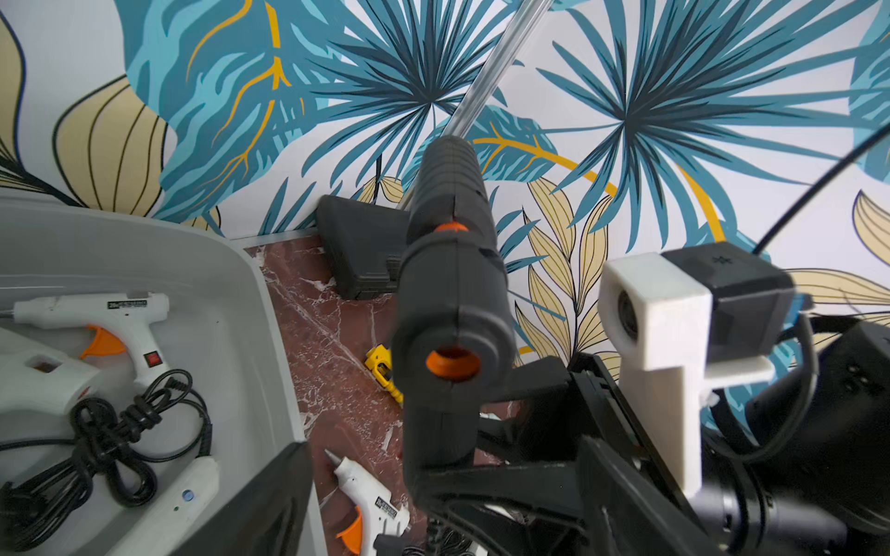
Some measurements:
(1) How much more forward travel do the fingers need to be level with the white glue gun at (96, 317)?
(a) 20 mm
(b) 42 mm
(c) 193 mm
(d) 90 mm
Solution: c
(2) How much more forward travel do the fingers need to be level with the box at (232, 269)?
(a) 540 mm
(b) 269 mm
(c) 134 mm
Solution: b
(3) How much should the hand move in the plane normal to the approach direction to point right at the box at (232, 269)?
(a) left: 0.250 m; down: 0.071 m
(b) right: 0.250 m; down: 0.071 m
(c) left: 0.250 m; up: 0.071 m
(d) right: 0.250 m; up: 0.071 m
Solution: a
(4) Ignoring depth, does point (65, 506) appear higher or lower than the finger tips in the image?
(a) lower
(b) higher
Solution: a
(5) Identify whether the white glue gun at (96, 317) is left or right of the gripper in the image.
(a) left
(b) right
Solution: a
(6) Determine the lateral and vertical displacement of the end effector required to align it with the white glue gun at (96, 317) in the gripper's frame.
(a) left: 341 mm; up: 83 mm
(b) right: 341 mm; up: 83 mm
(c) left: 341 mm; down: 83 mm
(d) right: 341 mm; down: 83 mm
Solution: c
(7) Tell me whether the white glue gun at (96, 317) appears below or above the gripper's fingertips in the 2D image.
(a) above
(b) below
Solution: a
